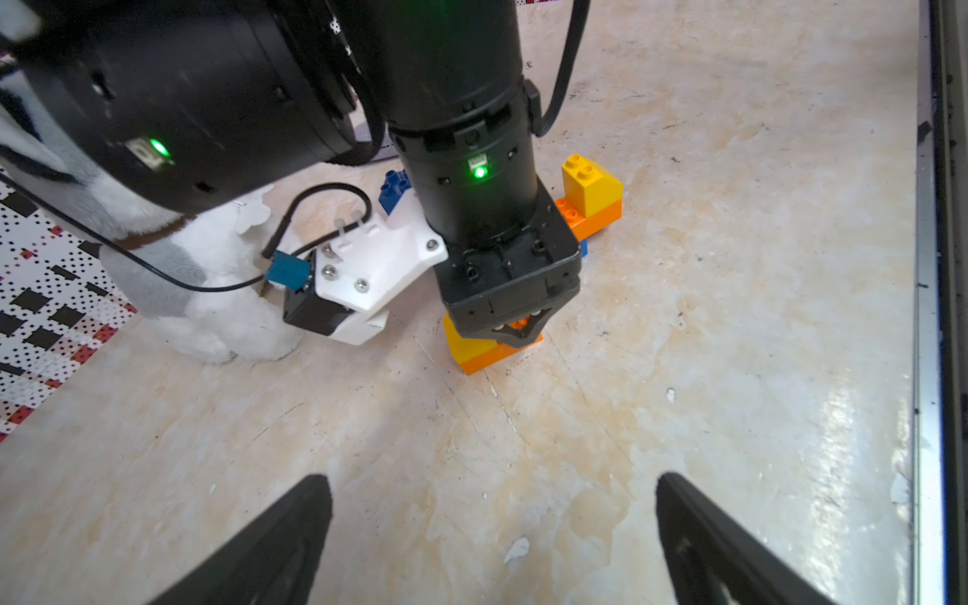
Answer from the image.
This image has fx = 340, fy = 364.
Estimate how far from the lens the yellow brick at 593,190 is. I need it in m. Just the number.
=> 0.242
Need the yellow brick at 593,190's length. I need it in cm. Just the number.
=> 4.4
